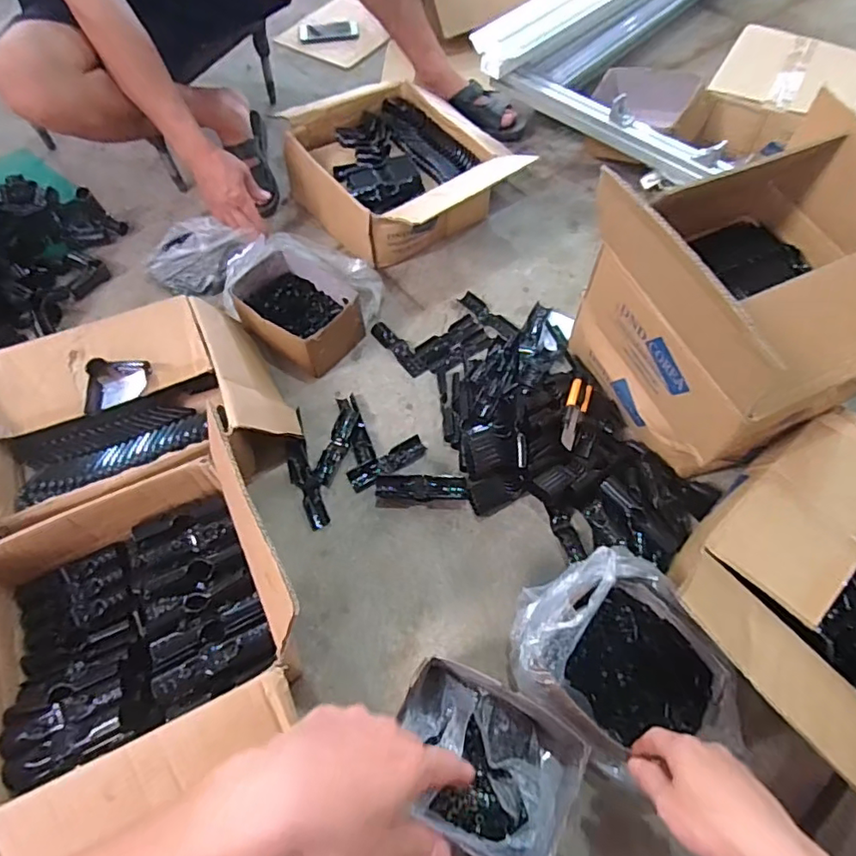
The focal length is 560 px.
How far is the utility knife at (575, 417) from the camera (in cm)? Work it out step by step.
Edge pixels: (584, 381), (564, 448)
True size across the line of sight ~ 10.7 cm
Size in the image = sqrt((584 - 564)**2 + (448 - 381)**2) = 70 px
Distance from the camera = focal length * true size / size in the image = 560 * 10.7 / 70 = 85.6 cm
